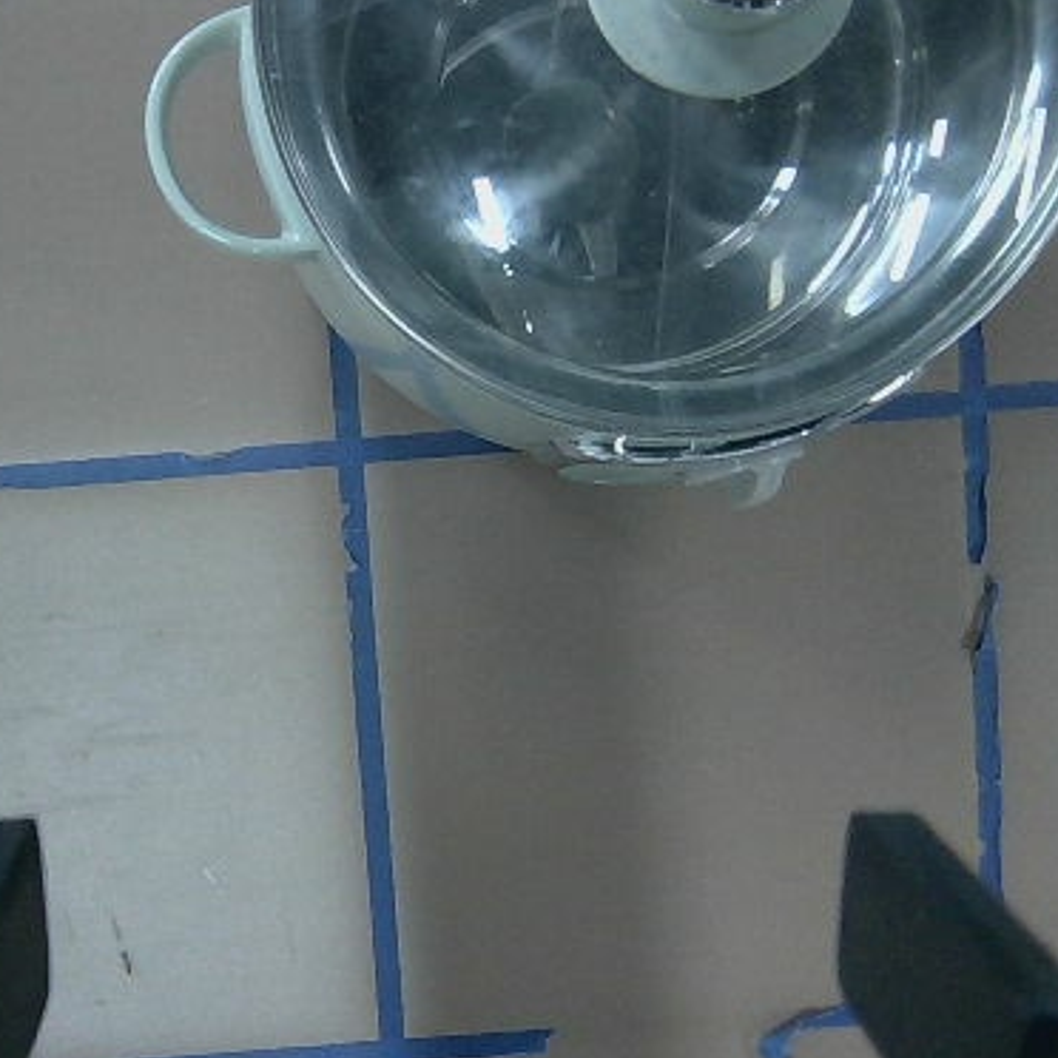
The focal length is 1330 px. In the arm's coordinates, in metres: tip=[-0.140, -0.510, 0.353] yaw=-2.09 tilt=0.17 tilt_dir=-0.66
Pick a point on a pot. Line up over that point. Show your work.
Pot: at (652, 152)
Where the gripper would land: (375, 601)
Error right in the picture ≈ 0.096 m
Error up in the picture ≈ 0.157 m
Picture right, in the arm's axes = (cos(yaw), sin(yaw)) = (cos(-2.09), sin(-2.09)) = (-0.496, -0.868)
Picture up, in the arm's axes = (-sin(yaw), cos(yaw)) = (0.868, -0.496)
Move = error right × picture right + error up × picture up = 0.096 × (-0.496, -0.868) + 0.157 × (0.868, -0.496) = (0.089, -0.161) m
Goal = tip + move = (-0.140, -0.510) + (0.089, -0.161) = (-0.051, -0.671) m
Distance to move = √(0.089² + (-0.161)²) = 0.184 m
Lined up already (within 0.02 m)? 0.184 ≥ 0.02, so no
